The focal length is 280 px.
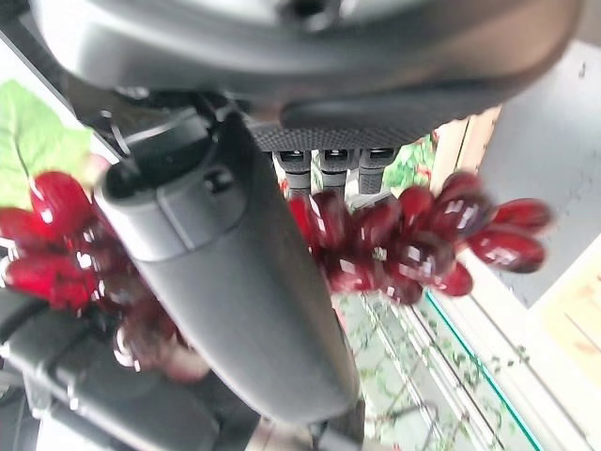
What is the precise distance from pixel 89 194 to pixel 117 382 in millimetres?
101

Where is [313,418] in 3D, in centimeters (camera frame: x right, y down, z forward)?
(0.4, 5.5, 8.5)

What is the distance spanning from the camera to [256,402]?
0.080 meters

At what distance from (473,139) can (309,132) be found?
0.648 metres

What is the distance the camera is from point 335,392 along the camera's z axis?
84 mm

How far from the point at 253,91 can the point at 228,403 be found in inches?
7.13

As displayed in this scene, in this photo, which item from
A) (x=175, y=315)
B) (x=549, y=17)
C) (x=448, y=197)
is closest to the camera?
(x=549, y=17)

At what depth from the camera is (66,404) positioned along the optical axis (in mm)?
161

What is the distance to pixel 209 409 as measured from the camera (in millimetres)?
171

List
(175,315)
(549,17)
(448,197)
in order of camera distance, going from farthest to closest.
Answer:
(448,197) → (175,315) → (549,17)

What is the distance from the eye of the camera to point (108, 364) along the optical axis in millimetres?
153

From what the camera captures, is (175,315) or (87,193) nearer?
(175,315)

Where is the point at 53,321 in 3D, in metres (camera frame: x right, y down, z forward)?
(-0.126, 0.045, 0.147)

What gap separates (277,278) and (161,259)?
24 millimetres

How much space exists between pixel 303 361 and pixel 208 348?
0.080 ft

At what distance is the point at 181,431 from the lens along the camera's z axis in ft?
0.524

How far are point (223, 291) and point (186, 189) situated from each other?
22 millimetres

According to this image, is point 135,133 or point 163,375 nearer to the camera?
point 135,133

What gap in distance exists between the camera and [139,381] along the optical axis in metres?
0.158

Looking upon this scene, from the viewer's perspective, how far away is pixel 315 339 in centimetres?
7.5

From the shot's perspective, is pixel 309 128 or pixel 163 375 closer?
pixel 309 128

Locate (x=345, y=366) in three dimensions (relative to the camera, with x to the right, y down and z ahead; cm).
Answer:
(1.4, 4.1, 8.8)

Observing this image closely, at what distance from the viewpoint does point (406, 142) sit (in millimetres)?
84
